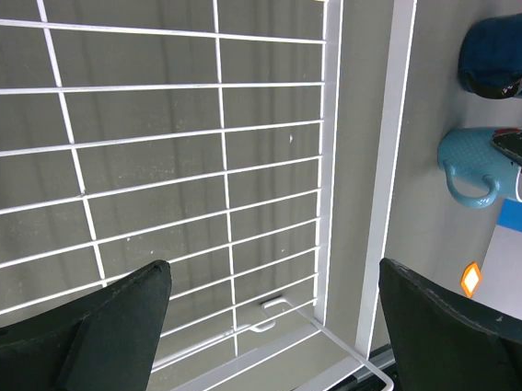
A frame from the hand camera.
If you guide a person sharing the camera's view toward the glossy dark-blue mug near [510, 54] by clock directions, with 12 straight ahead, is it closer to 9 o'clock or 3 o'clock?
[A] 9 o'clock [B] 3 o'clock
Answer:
B
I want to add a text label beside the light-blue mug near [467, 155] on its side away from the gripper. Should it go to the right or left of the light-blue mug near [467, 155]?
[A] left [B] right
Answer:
B
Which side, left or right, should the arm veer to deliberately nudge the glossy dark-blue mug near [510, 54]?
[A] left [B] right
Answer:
B
